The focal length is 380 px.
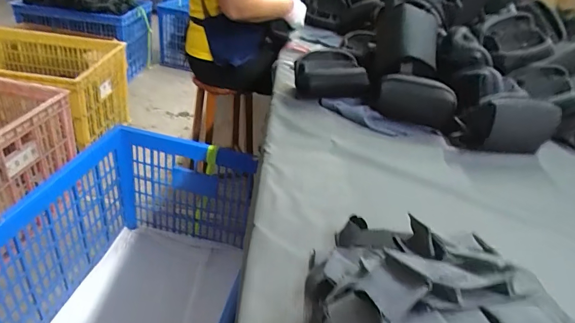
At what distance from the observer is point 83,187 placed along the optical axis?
1271 mm

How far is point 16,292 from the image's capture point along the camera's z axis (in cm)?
100.4

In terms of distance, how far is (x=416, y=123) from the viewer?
955mm

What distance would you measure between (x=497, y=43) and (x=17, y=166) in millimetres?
1765

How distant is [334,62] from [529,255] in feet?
1.974

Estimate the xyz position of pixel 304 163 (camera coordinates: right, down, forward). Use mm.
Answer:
(31, 4, 746)

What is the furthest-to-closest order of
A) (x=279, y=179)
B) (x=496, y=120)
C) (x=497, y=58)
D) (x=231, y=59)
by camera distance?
(x=231, y=59)
(x=497, y=58)
(x=496, y=120)
(x=279, y=179)

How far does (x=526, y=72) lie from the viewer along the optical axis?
104.9cm

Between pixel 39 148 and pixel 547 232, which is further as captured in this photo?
pixel 39 148

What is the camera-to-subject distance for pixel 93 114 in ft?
7.183

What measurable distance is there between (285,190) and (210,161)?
79.4cm

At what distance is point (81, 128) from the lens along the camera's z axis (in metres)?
2.070

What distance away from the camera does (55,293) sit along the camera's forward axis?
122.9 cm

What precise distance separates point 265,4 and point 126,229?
1114mm

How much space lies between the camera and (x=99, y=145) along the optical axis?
4.594ft

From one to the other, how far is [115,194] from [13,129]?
0.473m

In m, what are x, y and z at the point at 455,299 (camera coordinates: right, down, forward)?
(0.134, 0.112, 0.324)

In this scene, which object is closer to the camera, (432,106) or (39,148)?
(432,106)

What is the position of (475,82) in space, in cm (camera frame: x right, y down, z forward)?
(42.5, -18.0, 92.7)

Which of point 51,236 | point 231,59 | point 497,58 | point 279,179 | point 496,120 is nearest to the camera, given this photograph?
point 279,179

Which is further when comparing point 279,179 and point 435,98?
point 435,98

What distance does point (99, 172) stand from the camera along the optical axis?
138.2cm

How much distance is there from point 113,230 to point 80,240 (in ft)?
0.793
